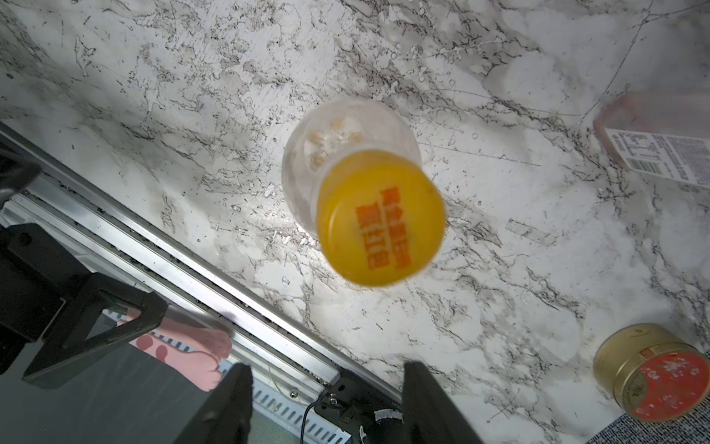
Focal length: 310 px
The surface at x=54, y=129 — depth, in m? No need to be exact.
0.27m.
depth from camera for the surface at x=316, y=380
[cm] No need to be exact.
39cm.
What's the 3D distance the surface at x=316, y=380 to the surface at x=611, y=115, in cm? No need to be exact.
40cm.
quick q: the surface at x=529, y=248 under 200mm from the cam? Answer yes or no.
No.
